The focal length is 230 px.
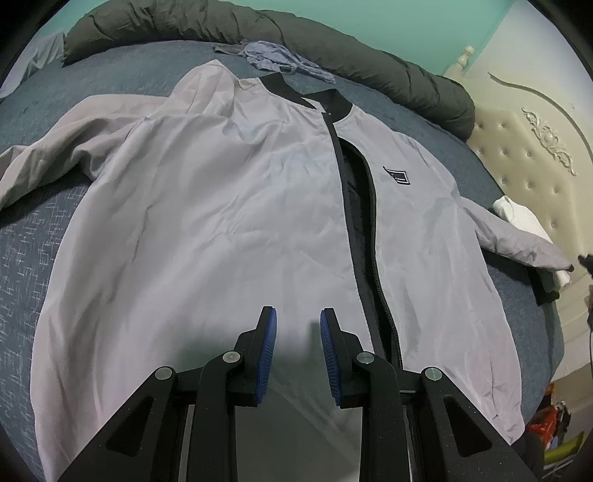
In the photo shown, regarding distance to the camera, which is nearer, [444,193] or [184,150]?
[184,150]

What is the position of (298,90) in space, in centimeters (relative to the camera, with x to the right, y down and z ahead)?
(0.0, -34.8, 40.1)

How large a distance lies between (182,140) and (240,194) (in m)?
0.07

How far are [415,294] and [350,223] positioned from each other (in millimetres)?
95

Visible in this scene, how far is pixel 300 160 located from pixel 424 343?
220mm

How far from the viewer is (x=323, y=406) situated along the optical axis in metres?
0.12

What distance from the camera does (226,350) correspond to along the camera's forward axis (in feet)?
0.39

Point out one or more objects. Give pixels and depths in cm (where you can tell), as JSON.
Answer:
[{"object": "folded white cloth", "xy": [518, 214]}, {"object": "dark rolled duvet", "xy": [333, 40]}, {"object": "crumpled blue-grey garment", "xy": [274, 58], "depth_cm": 43.8}, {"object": "pale grey zip jacket", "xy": [222, 223], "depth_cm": 16.1}]

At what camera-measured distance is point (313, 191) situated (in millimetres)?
215

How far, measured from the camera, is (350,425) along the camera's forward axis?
11.5 cm

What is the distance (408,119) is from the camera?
619mm

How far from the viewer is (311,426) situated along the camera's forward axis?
10.9cm

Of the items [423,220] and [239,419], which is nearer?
[239,419]

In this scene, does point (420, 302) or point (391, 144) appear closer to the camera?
point (420, 302)

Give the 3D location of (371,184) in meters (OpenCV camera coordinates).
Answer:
(0.086, -0.080, 0.250)

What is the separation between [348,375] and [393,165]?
331 millimetres

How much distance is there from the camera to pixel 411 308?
189mm

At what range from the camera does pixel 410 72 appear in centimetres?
61.6
